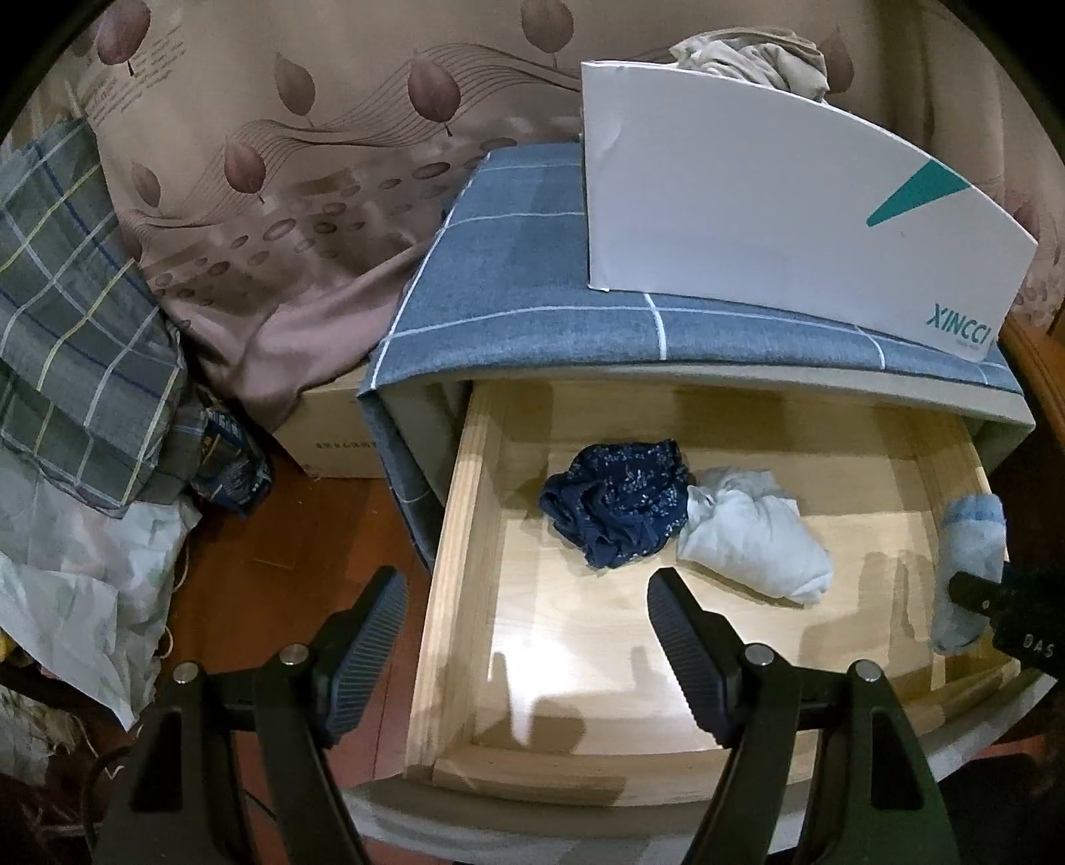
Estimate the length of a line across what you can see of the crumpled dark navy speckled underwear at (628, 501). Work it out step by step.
Actual size: about 8.2 cm
Edge pixels: (584, 448), (665, 544)
Size in the image = sqrt((665 - 584)^2 + (544 - 448)^2) = 126 px
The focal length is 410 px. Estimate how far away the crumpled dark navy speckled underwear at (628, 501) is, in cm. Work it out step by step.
Distance = focal length * actual size / size in the image = 410 * 8.2 / 126 = 26.7 cm
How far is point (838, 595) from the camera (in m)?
0.22
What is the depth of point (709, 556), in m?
0.23
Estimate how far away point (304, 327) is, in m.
0.52
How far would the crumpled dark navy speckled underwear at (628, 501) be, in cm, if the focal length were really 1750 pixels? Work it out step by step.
Distance = focal length * actual size / size in the image = 1750 * 8.2 / 126 = 113.9 cm
